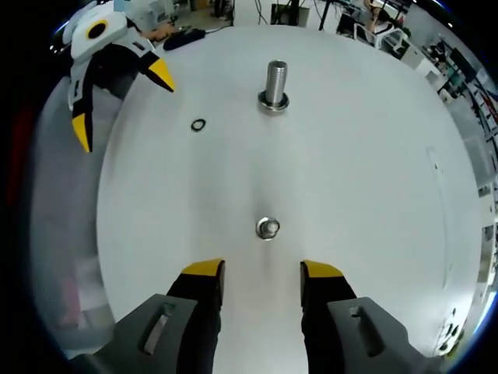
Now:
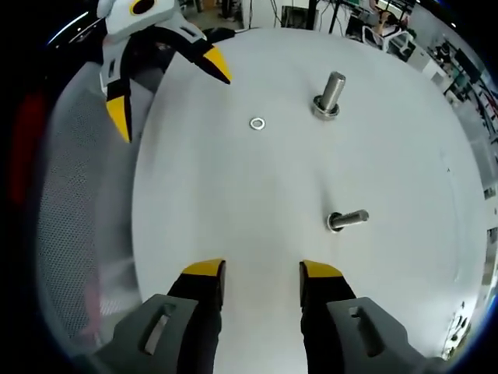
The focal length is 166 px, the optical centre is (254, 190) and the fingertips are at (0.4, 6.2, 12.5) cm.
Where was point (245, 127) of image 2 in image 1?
[187, 129]
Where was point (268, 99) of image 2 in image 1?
[215, 99]
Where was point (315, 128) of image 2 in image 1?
[262, 125]
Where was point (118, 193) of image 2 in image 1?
[87, 198]
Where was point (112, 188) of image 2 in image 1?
[82, 194]
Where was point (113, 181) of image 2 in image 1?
[82, 187]
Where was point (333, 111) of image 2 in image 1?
[281, 103]
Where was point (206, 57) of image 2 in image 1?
[151, 69]
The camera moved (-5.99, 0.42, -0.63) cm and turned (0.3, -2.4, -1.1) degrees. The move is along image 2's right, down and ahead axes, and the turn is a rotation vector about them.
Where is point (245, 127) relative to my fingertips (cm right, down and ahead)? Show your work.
Same point in image 1: (187, 129)
Lens distortion: too large to triangulate
Estimated depth ≈ 18.9 cm
Right of the camera ≈ -1.1 cm
Down from the camera ≈ -7.5 cm
From the fingertips = (right, down, depth) - fingertips = (-1.1, -7.5, 18.9) - (0.4, 6.2, 12.5) = (-1.5, -13.7, 6.4) cm
Is that point where the fingertips would close? no
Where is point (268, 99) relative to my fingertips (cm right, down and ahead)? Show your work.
Same point in image 1: (215, 99)
Lens distortion: too large to triangulate
Estimated depth ≈ 20.2 cm
Right of the camera ≈ 2.0 cm
Down from the camera ≈ -12.5 cm
From the fingertips = (right, down, depth) - fingertips = (2.0, -12.5, 20.2) - (0.4, 6.2, 12.5) = (1.6, -18.7, 7.7) cm
Is that point where the fingertips would close? no
